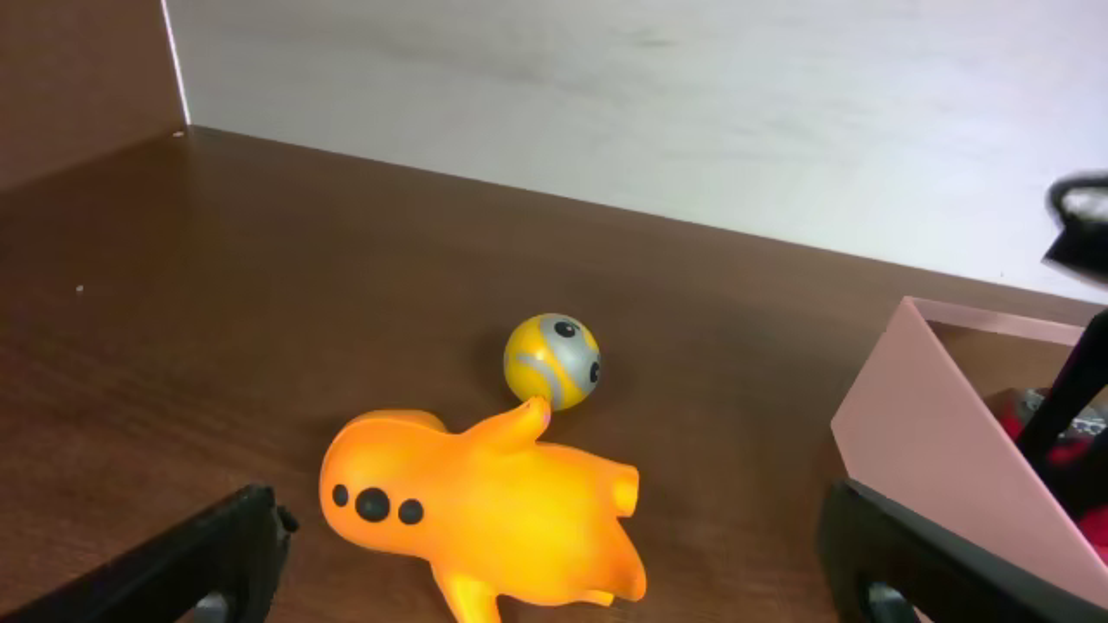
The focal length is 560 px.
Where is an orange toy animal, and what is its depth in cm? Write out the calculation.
Position in the image: (490, 502)
Edge pixels: (331, 525), (637, 500)
Span in the image = √((637 - 331)² + (525 - 500)²) = 307 px
Physical span ≈ 12.4 cm
Distance = focal length × physical span / span in the image = 560 × 12.4 / 307 = 22.6 cm
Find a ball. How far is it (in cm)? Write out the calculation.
Position in the image: (551, 353)
Edge pixels: (504, 361), (599, 361)
Span in the image = 599 - 504 = 95 px
Physical span ≈ 5.4 cm
Distance = focal length × physical span / span in the image = 560 × 5.4 / 95 = 31.8 cm
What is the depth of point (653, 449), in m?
0.33
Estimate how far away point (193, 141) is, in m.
0.61
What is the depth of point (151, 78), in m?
0.60
